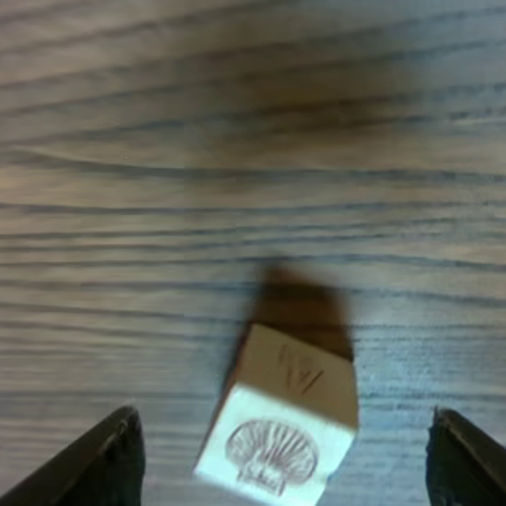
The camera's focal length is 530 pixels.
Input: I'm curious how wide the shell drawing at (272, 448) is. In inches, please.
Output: 0.8
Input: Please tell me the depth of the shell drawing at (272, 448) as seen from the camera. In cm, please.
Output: 11.9
